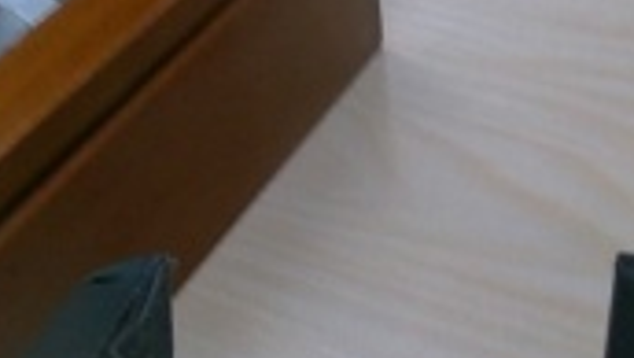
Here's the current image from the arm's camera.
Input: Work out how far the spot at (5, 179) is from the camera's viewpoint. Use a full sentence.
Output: The camera's distance to the spot at (5, 179) comes out to 144 millimetres.
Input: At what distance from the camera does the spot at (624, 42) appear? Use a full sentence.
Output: The z-distance from the camera to the spot at (624, 42) is 234 millimetres.
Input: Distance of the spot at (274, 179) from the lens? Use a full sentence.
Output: The photo places the spot at (274, 179) at a depth of 217 millimetres.
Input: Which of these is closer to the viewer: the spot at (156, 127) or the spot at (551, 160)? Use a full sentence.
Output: Comparing the spot at (156, 127) and the spot at (551, 160), the smaller distance from the camera belongs to the spot at (156, 127).
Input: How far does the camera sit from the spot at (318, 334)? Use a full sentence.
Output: Along the camera's viewing axis, the spot at (318, 334) is 181 millimetres out.
